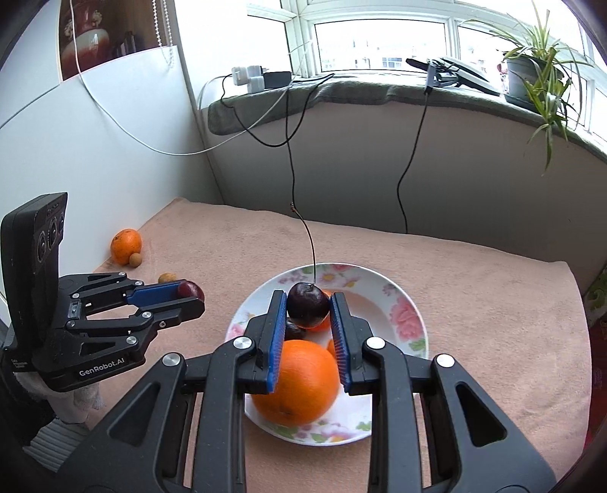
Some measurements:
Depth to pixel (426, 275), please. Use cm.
25.1 cm
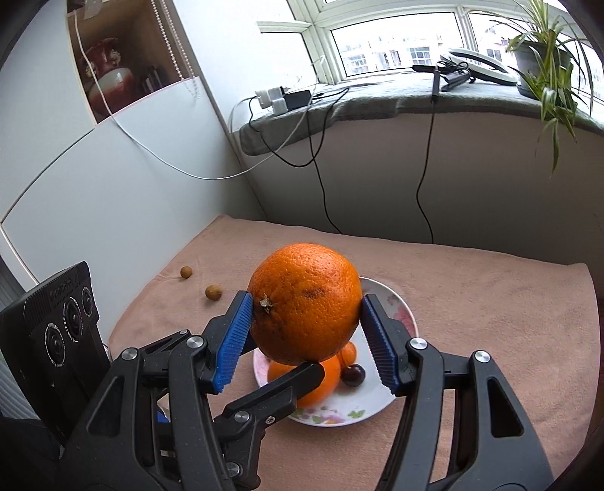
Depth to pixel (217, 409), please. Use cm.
21.5 cm
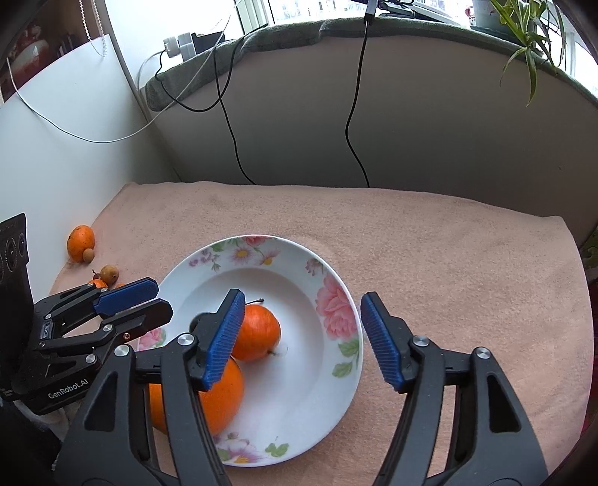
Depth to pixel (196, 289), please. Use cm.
18.7 cm
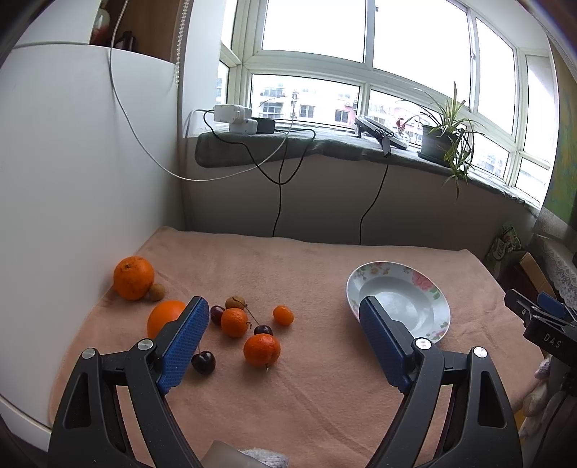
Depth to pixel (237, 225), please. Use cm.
59.9 cm
